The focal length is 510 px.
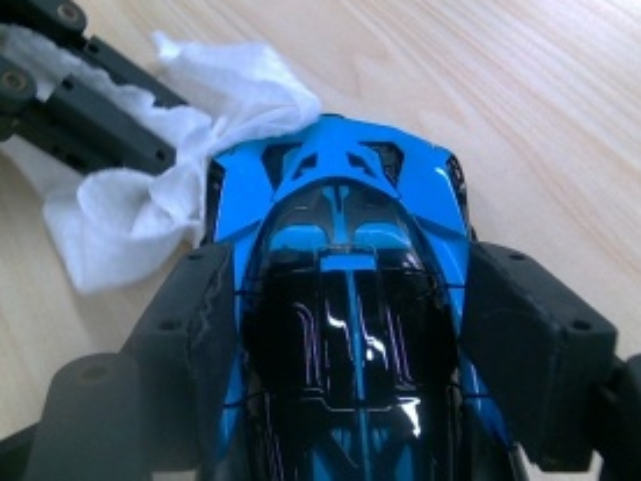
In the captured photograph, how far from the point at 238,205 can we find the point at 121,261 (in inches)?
1.39

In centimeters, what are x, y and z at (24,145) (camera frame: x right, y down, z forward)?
(-7.6, -2.4, 12.7)

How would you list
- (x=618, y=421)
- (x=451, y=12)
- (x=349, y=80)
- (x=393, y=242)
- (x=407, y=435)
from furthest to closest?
(x=451, y=12), (x=349, y=80), (x=393, y=242), (x=407, y=435), (x=618, y=421)

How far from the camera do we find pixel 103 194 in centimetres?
12.6

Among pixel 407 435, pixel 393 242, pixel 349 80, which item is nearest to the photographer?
pixel 407 435

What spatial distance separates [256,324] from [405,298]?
0.094 feet

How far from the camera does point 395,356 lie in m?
0.095

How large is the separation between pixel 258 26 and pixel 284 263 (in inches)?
5.25

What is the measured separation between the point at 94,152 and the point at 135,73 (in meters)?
0.026

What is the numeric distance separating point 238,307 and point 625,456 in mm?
66

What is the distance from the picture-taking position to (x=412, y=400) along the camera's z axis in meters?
0.091

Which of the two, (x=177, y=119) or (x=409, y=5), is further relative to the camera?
(x=409, y=5)

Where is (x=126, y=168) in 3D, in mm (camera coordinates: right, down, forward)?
(-50, -19, 129)

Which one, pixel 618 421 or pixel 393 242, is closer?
pixel 618 421

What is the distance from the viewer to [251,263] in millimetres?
113

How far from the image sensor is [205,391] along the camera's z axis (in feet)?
0.236

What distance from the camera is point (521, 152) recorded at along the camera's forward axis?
16.8cm

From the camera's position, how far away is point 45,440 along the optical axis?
49 mm

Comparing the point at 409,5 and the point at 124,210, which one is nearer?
the point at 124,210

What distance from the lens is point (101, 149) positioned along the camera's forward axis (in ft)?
0.414

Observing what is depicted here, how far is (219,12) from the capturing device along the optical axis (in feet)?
0.674

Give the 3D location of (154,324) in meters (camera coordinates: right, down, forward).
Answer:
(-0.022, 0.011, 0.066)

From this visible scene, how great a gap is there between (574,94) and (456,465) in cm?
14.8
